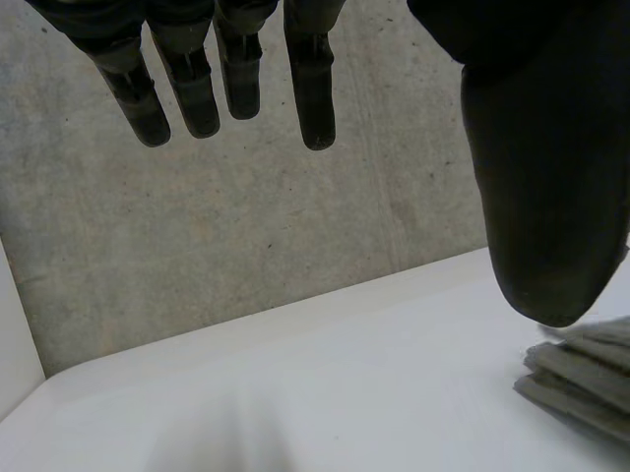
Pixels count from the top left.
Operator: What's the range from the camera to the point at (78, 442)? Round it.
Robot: 14 inches
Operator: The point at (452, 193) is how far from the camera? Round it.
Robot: 28 inches
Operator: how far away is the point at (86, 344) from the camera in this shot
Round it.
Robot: 23 inches
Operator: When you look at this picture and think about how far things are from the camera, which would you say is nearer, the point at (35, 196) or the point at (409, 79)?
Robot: The point at (35, 196)
